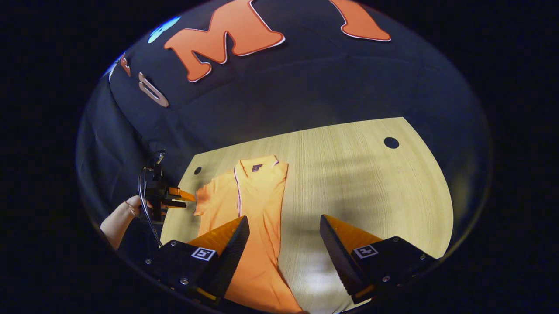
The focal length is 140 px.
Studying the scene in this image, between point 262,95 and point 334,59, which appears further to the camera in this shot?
point 262,95

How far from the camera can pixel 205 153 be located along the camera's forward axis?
0.715 m

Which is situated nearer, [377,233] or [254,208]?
[377,233]

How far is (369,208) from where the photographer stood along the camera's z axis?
0.246 metres

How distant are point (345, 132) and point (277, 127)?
250 mm

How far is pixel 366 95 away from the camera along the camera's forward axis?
0.341 metres

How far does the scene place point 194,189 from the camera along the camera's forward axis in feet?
1.696

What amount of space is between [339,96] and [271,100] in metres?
0.218

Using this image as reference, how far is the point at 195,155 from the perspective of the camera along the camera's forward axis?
29.63 inches

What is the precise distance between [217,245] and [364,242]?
0.372 feet

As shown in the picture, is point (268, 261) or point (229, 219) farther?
point (229, 219)

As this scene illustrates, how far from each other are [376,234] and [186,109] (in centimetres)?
78.0

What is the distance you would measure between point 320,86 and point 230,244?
0.448 meters

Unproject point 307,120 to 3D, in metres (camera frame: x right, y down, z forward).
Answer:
(0.097, -0.165, 0.480)

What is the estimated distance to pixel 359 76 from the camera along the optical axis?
0.285 metres

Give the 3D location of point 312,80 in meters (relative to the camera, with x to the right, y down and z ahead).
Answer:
(0.095, -0.262, 0.339)

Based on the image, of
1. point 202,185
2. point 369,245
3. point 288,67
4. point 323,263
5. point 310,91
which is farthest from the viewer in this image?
point 202,185

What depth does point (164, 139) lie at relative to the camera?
64.5cm

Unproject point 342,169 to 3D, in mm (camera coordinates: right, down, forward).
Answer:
(164, 26, 345)

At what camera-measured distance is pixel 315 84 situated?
35.1 cm

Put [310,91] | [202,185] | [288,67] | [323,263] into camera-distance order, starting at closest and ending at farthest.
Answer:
1. [323,263]
2. [288,67]
3. [310,91]
4. [202,185]

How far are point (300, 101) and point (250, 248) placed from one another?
0.493 m

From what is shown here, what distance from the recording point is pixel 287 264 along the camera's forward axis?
0.222 m
